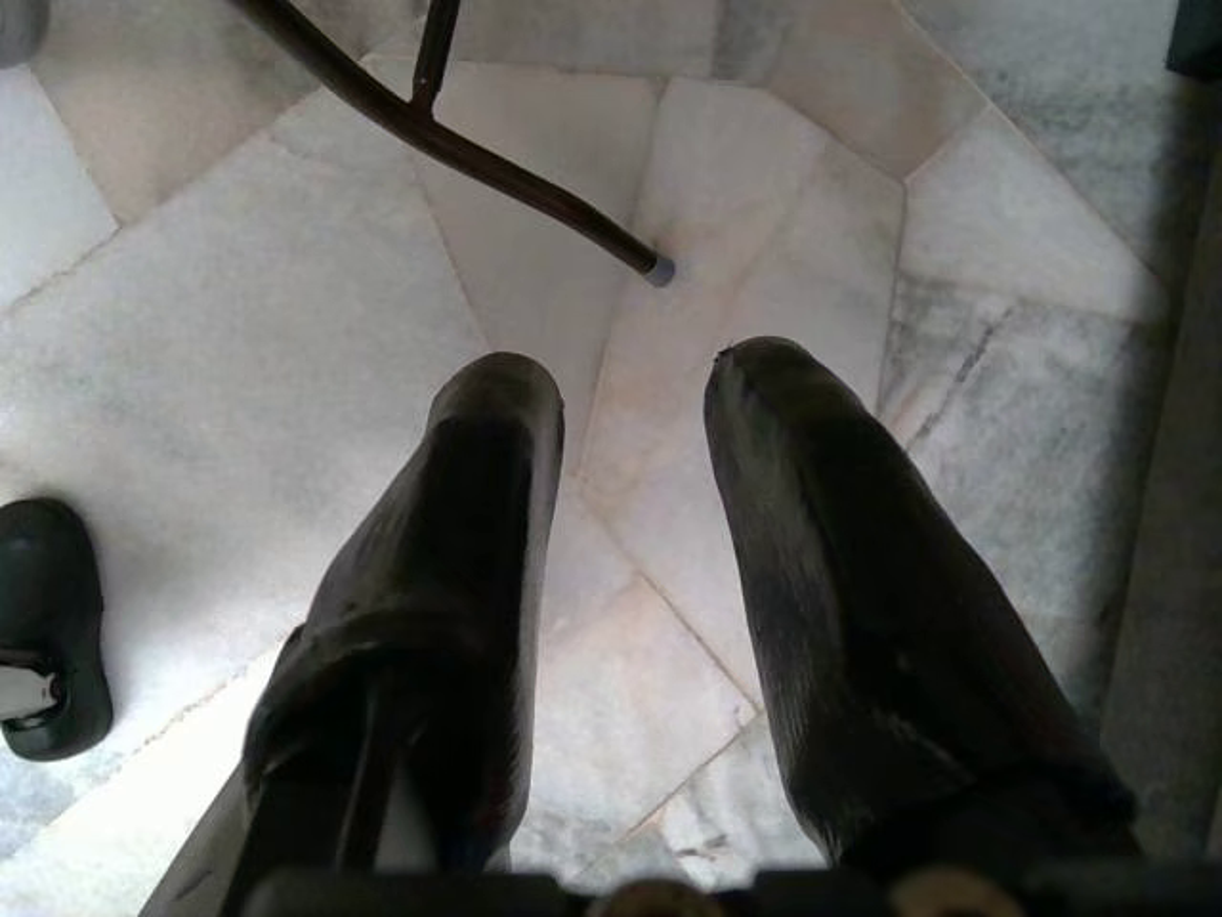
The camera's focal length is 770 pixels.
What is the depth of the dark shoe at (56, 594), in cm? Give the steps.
True span ≈ 19.3 cm
Endpoints: (56, 499), (56, 759)
Apparent span = 759 - 499 = 260 px
Distance = focal length × true span / apparent span = 770 × 19.3 / 260 = 57.2 cm
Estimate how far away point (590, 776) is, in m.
0.651
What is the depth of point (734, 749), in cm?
66.2
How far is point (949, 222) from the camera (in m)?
0.682
